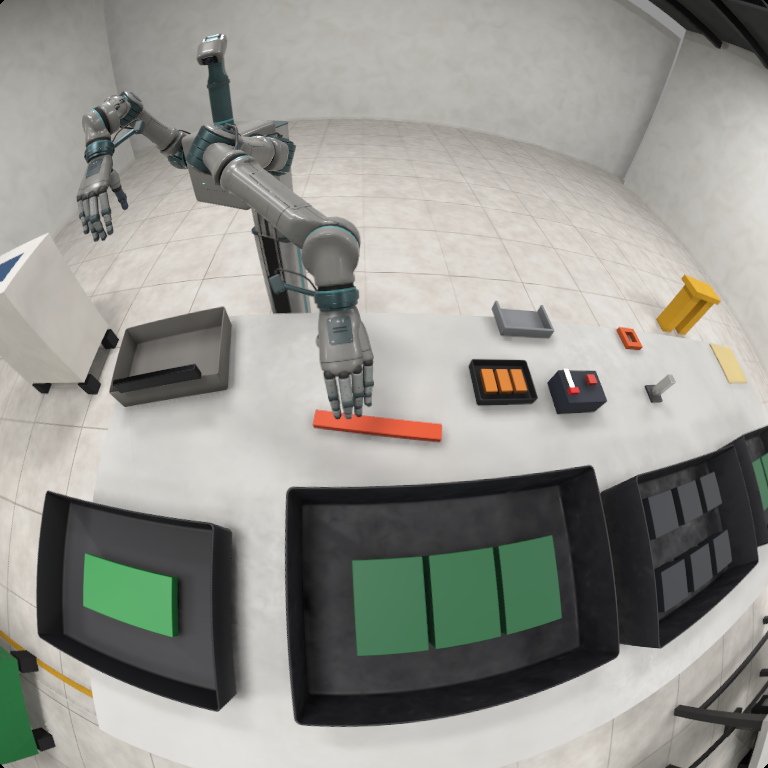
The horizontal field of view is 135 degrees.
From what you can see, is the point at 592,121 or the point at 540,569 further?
the point at 592,121

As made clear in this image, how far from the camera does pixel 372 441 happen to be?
643 mm

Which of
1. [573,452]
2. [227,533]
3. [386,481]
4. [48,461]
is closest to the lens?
[227,533]

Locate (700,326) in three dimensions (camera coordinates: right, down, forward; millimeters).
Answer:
(3653, -664, 2447)

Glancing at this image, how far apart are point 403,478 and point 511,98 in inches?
274.92

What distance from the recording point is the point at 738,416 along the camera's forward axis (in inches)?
30.30

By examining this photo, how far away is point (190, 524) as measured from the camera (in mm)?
477

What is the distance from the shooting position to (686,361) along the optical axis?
87.6cm

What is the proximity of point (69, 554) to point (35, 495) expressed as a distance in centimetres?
163.9

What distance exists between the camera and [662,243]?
3.44 m

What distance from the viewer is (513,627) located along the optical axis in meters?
0.40

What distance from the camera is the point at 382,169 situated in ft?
10.50

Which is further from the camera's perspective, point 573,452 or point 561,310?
point 561,310

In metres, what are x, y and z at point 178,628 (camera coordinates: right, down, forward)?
(-0.384, 0.457, 0.399)

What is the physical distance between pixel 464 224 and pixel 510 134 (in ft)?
14.78

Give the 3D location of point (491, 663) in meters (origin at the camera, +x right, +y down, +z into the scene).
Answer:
(0.197, 0.513, 0.419)

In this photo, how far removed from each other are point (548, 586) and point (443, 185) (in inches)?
145.12

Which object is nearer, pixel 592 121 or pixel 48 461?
pixel 48 461

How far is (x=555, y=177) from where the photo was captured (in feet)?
12.89

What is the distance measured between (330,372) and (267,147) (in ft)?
1.84

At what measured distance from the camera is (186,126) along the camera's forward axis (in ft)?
13.36

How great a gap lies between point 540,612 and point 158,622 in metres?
0.67

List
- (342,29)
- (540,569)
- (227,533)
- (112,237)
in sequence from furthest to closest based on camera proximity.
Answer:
(342,29)
(112,237)
(227,533)
(540,569)
